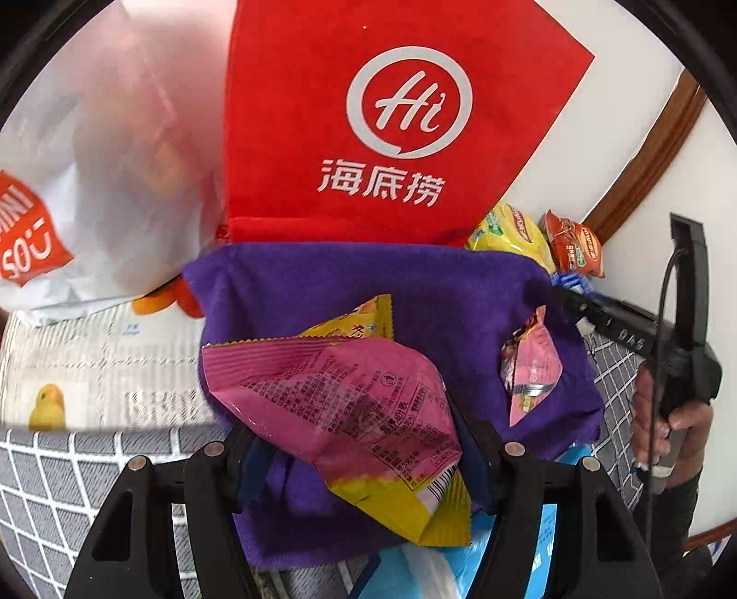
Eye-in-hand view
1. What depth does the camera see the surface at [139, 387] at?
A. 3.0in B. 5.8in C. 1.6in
B. 5.8in
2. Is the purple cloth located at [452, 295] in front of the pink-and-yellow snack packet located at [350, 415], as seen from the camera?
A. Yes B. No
B. No
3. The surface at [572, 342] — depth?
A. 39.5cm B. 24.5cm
B. 24.5cm
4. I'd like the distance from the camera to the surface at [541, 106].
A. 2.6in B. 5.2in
B. 5.2in
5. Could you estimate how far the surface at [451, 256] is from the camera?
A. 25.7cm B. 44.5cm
A. 25.7cm
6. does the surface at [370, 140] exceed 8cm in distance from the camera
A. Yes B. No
A. Yes
